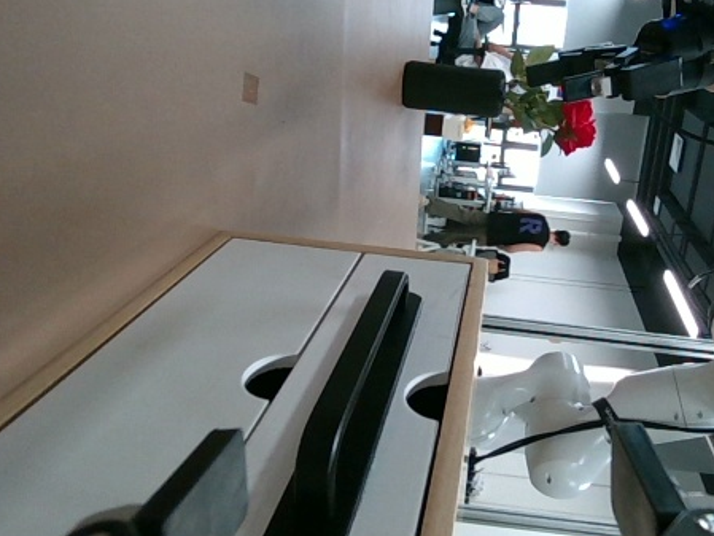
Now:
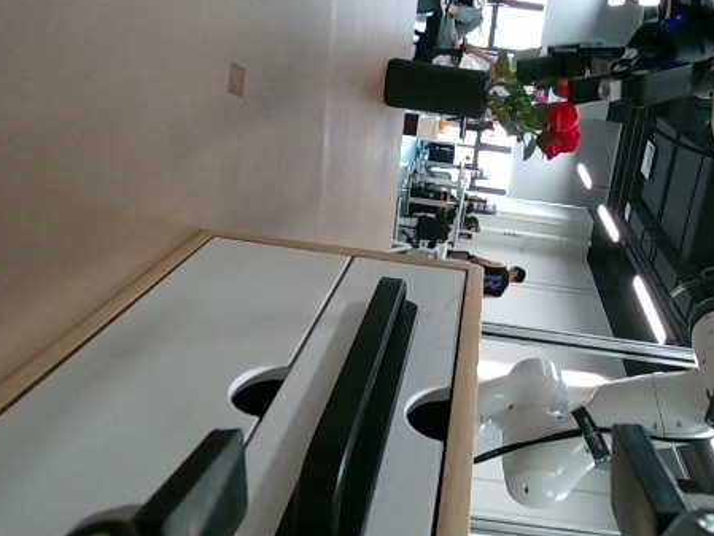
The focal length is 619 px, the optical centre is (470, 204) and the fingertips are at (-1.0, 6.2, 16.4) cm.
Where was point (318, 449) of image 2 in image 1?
[316, 425]
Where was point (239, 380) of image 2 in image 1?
[252, 368]
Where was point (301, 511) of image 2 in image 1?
[301, 477]
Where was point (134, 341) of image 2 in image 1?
[155, 335]
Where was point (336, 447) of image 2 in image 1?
[331, 423]
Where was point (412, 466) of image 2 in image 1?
[408, 443]
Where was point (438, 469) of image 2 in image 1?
[432, 446]
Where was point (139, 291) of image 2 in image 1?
[161, 290]
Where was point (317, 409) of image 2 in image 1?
[317, 391]
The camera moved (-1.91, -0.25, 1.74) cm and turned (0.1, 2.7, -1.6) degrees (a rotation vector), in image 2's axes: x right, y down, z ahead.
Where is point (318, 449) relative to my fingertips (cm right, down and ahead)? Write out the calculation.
Same point in image 1: (316, 425)
Lens distortion: small
With the camera's turn undone = (316, 425) rotated by (-0.1, -2.7, 1.6) degrees = (278, 424)
Parallax in x = 278 - 318 = -40 px
Pixels from centre = 278 - 470 = -192 px
Depth = (focal length * move right - pixels from centre * move ahead) / parallax = (619 * (-1.91) - (-192) * 1.74) / (-40) = (-1182.29 - (-334.08)) / (-40) = -848.21 / (-40) = 21.2 cm
Right of the camera = (x - centre x) * depth / focal length = (318 - 470) * 21.2 / 619 = -5.2 cm
Down from the camera = (y - centre y) * depth / focal length = (449 - 204) * 21.2 / 619 = 8.4 cm
Offset = (right, down, depth) - fingertips = (-5.2, 8.4, 21.2) - (-1.0, 6.2, 16.4) = (-4.2, 2.2, 4.8) cm
If I closed now, would that point be between the fingertips? no
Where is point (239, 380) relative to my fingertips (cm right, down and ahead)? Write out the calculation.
Same point in image 1: (252, 368)
Lens distortion: small
With the camera's turn undone = (252, 368) rotated by (-0.1, -2.7, 1.6) degrees = (214, 365)
Parallax in x = 214 - 239 = -25 px
Pixels from centre = 214 - 470 = -256 px
Depth = (focal length * move right - pixels from centre * move ahead) / parallax = (619 * (-1.91) - (-256) * 1.74) / (-25) = (-1182.29 - (-445.44)) / (-25) = -736.85 / (-25) = 29.5 cm
Right of the camera ~ -11.1 cm
Down from the camera ~ 8.5 cm
Offset = (right, down, depth) - fingertips = (-11.1, 8.5, 29.5) - (-1.0, 6.2, 16.4) = (-10.1, 2.3, 13.1) cm
If I closed now, would that point be between the fingertips? no
